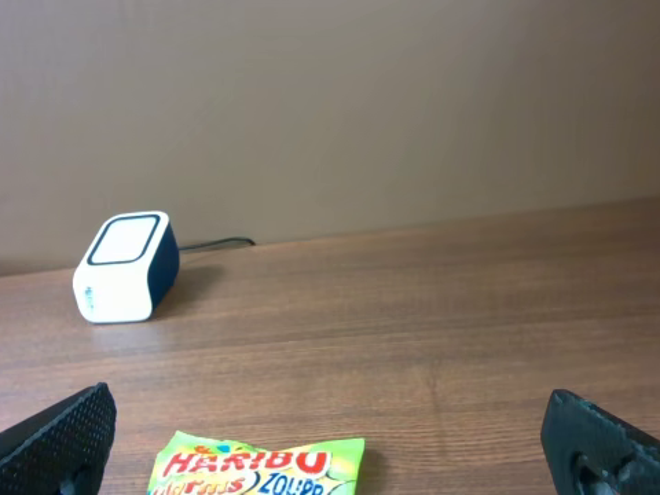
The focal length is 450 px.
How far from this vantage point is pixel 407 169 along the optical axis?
60.1cm

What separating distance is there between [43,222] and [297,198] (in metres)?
0.371

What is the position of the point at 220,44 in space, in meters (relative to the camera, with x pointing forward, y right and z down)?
(0.533, -0.131, -0.244)

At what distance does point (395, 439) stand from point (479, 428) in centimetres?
5.9

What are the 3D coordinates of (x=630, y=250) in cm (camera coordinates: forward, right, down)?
(49.8, 33.7, 0.4)

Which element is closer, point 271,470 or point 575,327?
point 271,470

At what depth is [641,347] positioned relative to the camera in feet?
1.178

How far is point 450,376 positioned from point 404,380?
3.6 centimetres

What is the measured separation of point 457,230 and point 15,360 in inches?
21.13

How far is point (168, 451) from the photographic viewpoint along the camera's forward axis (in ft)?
0.970

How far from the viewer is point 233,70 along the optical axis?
1.794ft

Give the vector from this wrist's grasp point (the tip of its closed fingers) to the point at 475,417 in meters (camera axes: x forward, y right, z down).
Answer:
(0.223, 0.104, 0.087)

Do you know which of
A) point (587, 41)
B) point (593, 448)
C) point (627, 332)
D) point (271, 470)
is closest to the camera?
point (593, 448)

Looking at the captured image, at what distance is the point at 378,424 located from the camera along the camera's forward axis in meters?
0.322

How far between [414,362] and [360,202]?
0.294 metres

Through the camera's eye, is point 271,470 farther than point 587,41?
No

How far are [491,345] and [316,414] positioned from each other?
6.37 inches

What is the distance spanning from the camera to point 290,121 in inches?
22.59

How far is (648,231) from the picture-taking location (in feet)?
1.745

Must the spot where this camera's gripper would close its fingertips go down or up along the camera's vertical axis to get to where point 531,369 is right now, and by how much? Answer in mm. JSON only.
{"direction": "down", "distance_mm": 62}

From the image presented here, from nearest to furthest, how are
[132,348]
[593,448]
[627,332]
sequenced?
[593,448]
[627,332]
[132,348]

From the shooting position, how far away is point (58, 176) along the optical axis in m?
0.608

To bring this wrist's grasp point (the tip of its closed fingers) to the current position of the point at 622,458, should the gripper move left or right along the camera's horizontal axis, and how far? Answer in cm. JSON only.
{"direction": "right", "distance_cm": 4.7}

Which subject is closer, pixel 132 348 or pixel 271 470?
pixel 271 470

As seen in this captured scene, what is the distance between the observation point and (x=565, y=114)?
56.7 cm

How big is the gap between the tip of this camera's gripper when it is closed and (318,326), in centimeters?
35.0

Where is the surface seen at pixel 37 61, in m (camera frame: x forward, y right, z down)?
(0.542, -0.360, -0.230)
